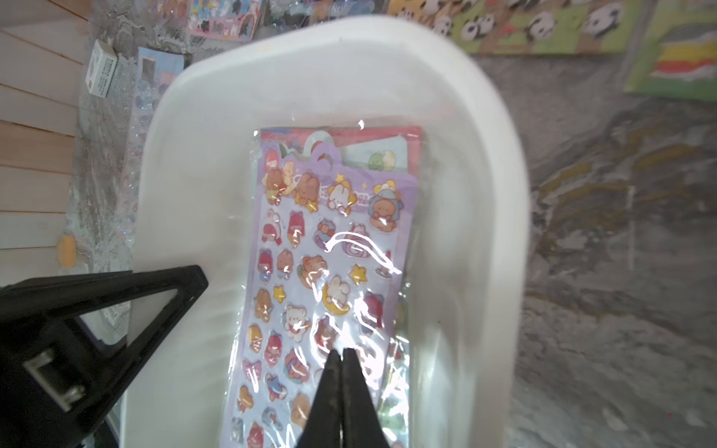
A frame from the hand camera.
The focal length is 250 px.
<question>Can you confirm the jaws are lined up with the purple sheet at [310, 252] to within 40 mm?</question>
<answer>Yes.</answer>
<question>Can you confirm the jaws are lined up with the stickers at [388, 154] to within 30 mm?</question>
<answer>No.</answer>
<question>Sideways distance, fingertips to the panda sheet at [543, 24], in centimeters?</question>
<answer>It's 8 cm to the right.</answer>
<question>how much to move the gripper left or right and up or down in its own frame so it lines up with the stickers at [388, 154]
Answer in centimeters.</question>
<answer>Go 2 cm to the right and 6 cm up.</answer>
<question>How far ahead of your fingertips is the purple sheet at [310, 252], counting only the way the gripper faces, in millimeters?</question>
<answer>Close to 51 mm.</answer>
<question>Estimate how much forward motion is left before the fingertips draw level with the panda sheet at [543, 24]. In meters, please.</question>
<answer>About 0.06 m, forward only.</answer>
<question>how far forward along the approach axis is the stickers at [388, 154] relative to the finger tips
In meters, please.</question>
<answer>Approx. 0.05 m.</answer>
